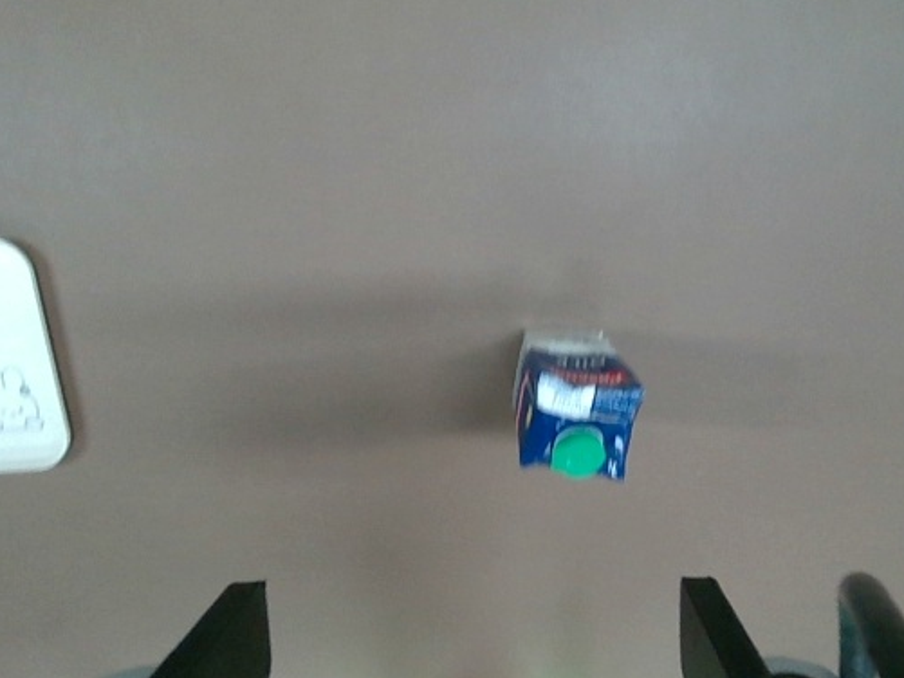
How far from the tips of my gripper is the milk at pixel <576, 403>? about 27.9 centimeters
